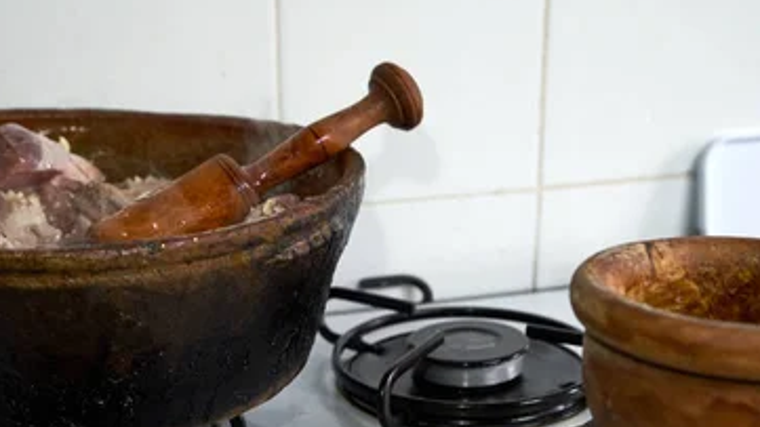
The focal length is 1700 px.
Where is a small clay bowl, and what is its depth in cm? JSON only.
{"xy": [748, 377], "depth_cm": 64.6}
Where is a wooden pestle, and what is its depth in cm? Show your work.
Pixel: (257, 177)
Edge pixels: (97, 240), (417, 89)
Size in pixels = sqrt((417 - 97)^2 + (240 - 89)^2) = 354 px
True size ≈ 17.5 cm
Depth = focal length * true size / size in pixels = 1700 * 17.5 / 354 = 84.0 cm
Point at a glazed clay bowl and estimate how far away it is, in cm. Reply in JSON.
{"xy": [51, 303], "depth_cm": 72.0}
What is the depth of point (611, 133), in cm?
112.4
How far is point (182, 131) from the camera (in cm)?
95.9
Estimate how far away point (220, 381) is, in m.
0.79
